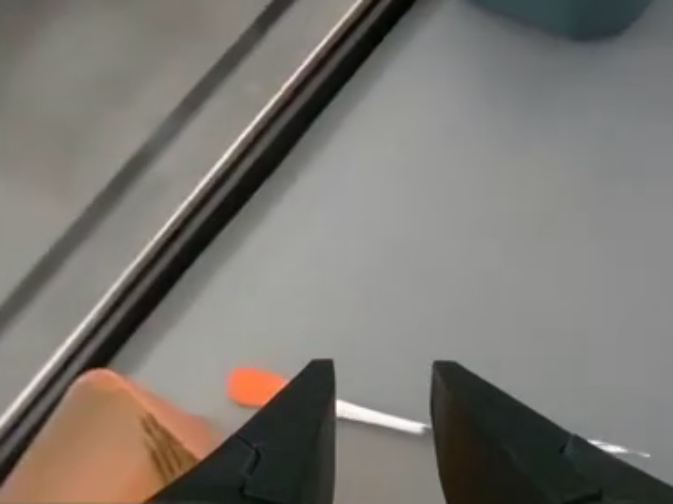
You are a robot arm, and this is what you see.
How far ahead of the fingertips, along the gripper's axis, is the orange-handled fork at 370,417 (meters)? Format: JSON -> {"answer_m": 0.148}
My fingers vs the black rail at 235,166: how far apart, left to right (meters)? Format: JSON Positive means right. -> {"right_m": -0.069}
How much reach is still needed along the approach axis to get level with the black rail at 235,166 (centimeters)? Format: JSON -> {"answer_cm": 26.3}
